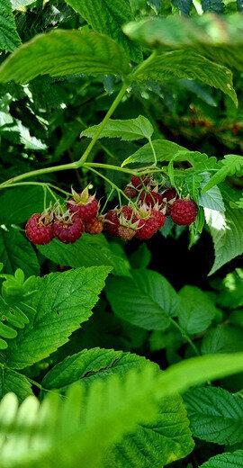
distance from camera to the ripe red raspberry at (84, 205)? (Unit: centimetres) 41.6
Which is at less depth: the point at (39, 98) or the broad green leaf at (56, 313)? broad green leaf at (56, 313)
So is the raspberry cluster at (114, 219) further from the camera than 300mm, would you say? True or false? True
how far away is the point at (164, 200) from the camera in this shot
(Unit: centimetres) 43.6
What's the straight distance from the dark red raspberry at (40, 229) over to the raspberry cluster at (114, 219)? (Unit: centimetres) 4.8
